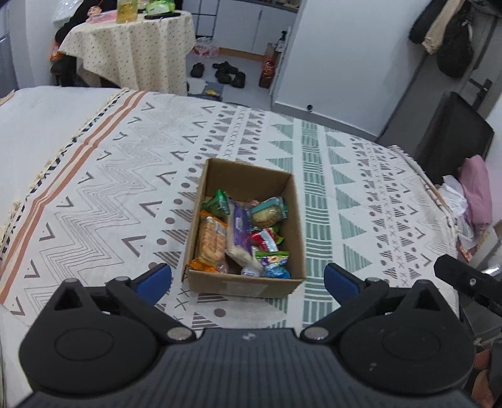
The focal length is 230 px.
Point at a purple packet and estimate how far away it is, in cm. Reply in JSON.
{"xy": [240, 226], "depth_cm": 36.0}
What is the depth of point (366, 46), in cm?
113.5
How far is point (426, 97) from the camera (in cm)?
107.7
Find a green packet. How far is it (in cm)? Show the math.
Location: (217, 202)
Opposite edges: (212, 215), (224, 191)
Span in the image = sqrt((224 - 212)^2 + (215 - 191)^2) = 27 px
Physical span: about 4.3 cm
Depth = focal length * physical span / span in the image = 230 * 4.3 / 27 = 36.6 cm
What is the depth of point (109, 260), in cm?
33.7
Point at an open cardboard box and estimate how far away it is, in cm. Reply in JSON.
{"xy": [298, 220], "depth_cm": 34.8}
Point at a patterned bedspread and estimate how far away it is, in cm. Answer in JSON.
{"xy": [94, 195], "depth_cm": 40.8}
